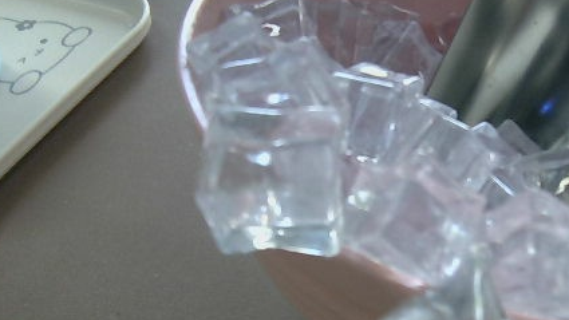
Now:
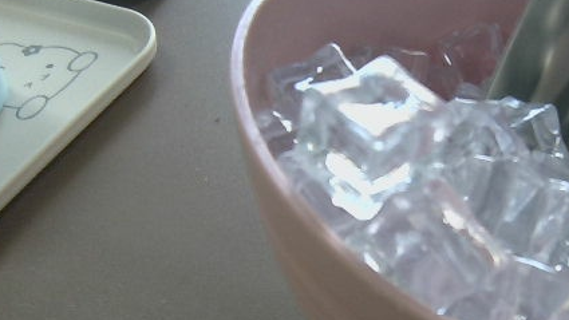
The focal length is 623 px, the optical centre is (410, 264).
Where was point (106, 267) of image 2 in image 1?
[99, 240]
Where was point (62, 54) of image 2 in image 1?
[55, 29]
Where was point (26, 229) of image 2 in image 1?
[19, 203]
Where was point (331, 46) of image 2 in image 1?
moved
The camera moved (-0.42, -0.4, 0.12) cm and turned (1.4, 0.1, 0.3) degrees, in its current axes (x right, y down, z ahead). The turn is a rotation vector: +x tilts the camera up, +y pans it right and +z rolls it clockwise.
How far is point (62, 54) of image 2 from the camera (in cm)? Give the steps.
Same point in image 1: (55, 29)
Lens distortion: small
Corrected for the turn = (55, 29) rotated by (-1.4, -0.1, -0.3) degrees = (56, 48)
Disparity in x = 56 − 62 = -6 px, too small to triangulate
Estimated depth ≈ 35.2 cm
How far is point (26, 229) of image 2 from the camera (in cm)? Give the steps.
Same point in image 1: (19, 203)
Lens distortion: small
Corrected for the turn = (19, 203) rotated by (-1.4, -0.1, -0.3) degrees = (18, 220)
Disparity in y = 220 − 229 = -9 px, too small to triangulate
Estimated depth ≈ 28.0 cm
